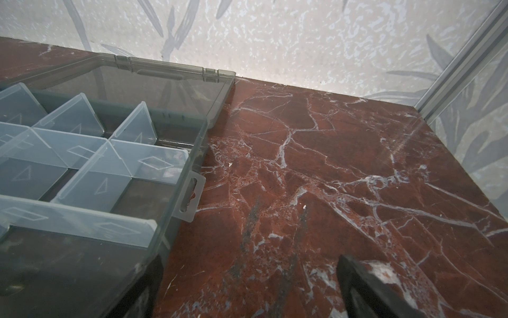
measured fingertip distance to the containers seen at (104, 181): 0.153 meters
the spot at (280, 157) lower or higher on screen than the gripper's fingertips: higher
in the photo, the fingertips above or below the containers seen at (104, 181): below
